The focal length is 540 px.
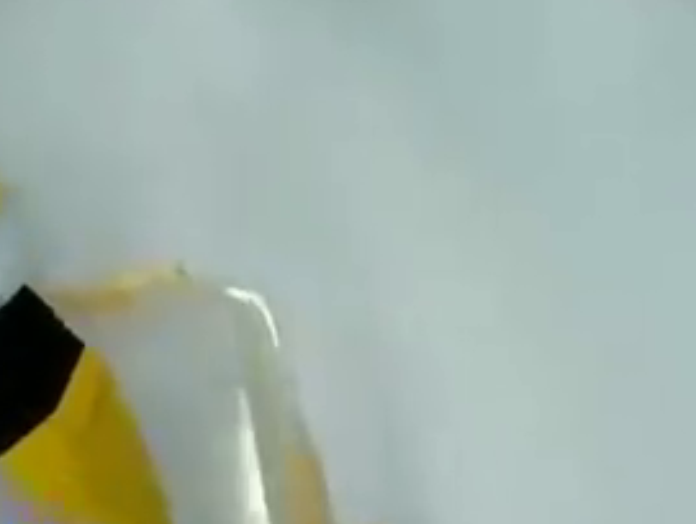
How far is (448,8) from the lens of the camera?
0.358 meters

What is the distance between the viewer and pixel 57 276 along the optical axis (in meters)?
0.235

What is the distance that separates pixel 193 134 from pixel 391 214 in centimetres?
11.8

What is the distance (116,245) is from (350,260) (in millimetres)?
113

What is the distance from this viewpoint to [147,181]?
0.878 ft

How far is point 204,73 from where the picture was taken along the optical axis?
1.033 ft

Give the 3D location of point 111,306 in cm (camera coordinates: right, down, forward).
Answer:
(-10.6, 2.0, 22.8)

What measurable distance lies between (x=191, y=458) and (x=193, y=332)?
5.5 cm

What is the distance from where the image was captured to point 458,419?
20.8 cm

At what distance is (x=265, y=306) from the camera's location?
0.760ft

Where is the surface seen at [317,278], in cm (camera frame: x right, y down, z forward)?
(-1.3, 0.7, 23.9)

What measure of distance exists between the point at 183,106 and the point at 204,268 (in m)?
0.115

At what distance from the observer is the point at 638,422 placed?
0.681 feet

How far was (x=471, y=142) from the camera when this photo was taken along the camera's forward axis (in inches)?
11.26

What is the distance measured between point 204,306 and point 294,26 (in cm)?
21.3

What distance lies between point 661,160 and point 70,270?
338mm

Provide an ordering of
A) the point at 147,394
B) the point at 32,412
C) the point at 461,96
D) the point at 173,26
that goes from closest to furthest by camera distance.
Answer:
the point at 32,412 → the point at 147,394 → the point at 461,96 → the point at 173,26

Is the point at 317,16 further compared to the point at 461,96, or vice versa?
the point at 317,16

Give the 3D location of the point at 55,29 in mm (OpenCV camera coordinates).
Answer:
(-221, -190, 356)

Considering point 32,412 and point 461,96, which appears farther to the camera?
point 461,96

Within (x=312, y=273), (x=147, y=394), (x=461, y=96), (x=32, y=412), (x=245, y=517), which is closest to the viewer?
(x=32, y=412)

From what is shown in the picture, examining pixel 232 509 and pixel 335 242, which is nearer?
pixel 232 509

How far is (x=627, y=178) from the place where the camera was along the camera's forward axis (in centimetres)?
27.9
